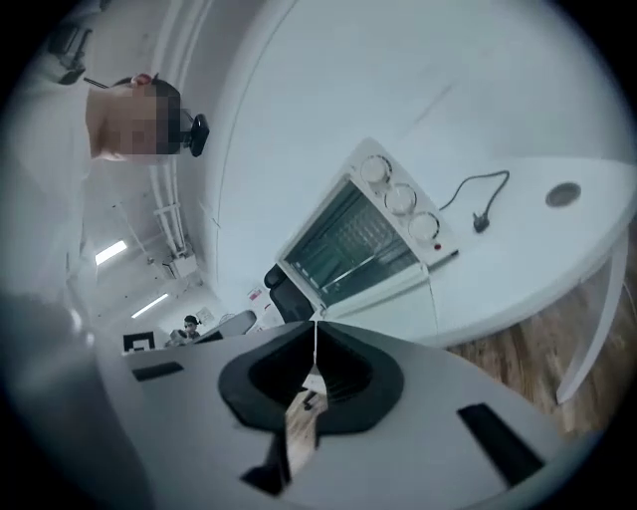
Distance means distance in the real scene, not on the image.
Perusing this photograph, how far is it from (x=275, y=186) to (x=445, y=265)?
3.347ft

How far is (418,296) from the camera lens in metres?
0.241

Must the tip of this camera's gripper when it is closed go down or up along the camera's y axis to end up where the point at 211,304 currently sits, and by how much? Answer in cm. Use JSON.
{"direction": "down", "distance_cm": 192.8}

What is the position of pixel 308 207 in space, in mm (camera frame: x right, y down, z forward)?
(-61, -270, 900)

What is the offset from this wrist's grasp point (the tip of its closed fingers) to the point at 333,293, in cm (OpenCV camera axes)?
(6.0, 8.8, 38.3)

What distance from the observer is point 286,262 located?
46.9cm

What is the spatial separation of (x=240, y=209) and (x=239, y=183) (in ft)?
0.848

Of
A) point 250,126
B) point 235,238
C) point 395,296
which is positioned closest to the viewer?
point 395,296

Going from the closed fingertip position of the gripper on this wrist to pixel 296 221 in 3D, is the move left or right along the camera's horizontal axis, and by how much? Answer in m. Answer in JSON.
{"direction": "left", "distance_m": 0.143}

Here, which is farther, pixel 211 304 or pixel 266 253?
pixel 211 304

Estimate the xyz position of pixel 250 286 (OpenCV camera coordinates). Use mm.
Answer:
(-885, 458, 1832)

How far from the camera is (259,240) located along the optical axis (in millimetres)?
1368

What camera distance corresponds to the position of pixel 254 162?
0.964 metres

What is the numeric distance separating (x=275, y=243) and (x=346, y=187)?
1046mm

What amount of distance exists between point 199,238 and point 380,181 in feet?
11.704

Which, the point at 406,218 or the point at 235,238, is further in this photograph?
the point at 235,238

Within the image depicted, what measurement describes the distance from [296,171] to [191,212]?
273.6cm

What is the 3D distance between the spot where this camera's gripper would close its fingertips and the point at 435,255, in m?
0.252

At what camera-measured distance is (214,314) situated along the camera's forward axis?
15.203 ft

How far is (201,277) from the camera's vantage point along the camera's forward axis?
15.092 feet

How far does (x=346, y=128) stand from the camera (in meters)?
0.572

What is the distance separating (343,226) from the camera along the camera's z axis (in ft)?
1.885

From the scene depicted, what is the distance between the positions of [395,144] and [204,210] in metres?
2.466

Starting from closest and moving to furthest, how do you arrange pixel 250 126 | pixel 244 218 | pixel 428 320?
pixel 428 320, pixel 250 126, pixel 244 218

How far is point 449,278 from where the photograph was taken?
204 mm

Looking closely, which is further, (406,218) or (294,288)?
(294,288)

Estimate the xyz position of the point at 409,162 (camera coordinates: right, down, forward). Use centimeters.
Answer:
(37.9, -36.7, 51.1)
